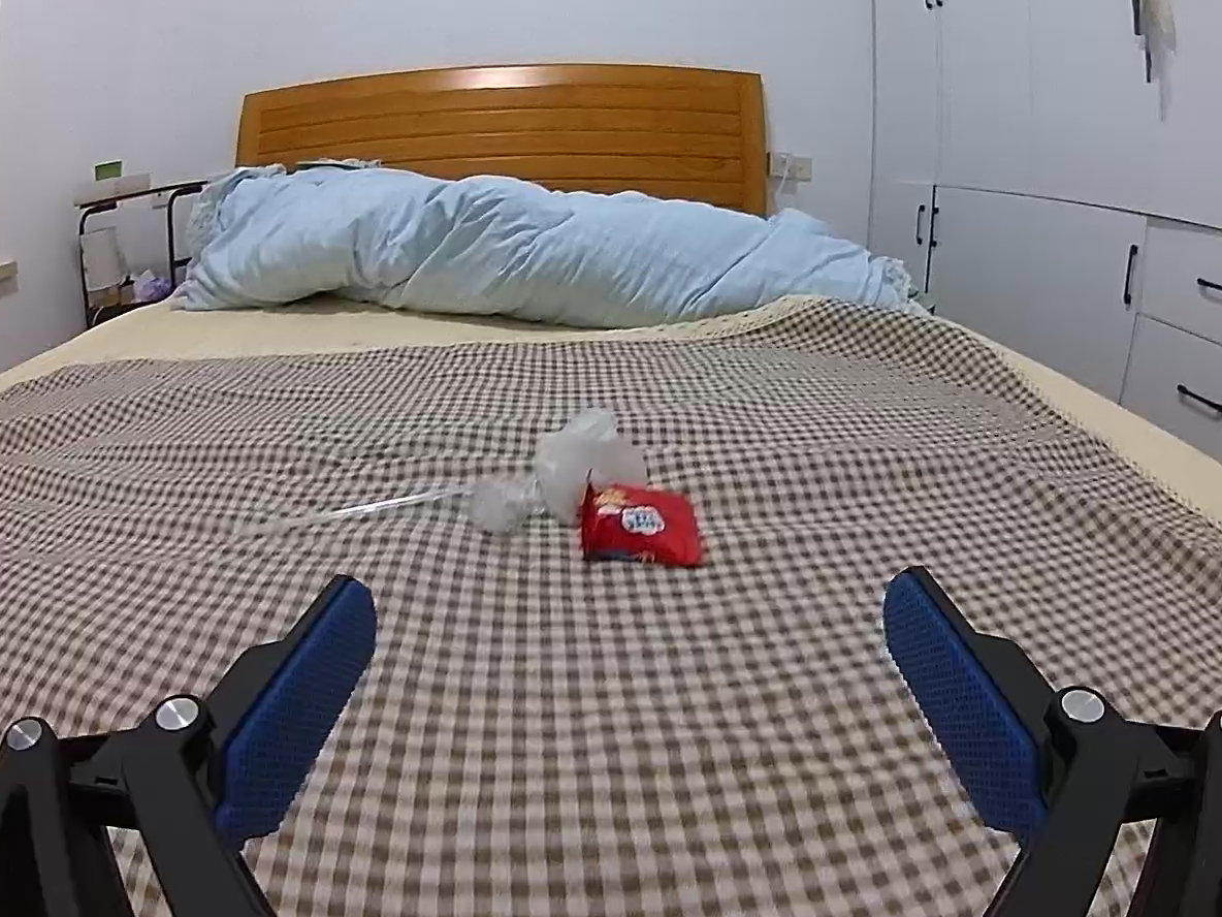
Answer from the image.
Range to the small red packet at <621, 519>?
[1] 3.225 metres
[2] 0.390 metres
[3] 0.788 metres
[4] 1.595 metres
2
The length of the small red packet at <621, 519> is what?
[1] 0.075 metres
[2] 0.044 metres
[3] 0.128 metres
1
